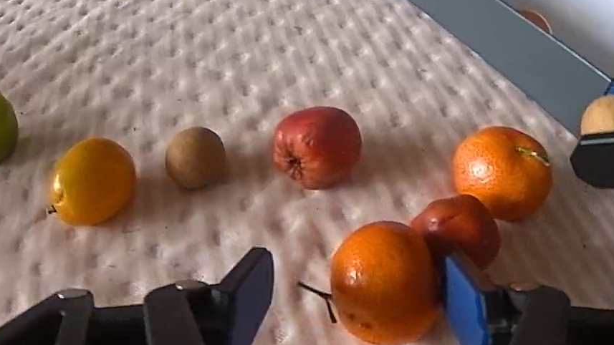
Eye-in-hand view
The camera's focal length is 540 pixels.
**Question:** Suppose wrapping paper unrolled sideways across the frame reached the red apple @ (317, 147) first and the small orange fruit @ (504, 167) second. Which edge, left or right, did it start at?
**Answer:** left

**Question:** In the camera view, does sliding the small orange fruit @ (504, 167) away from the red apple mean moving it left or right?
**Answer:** right

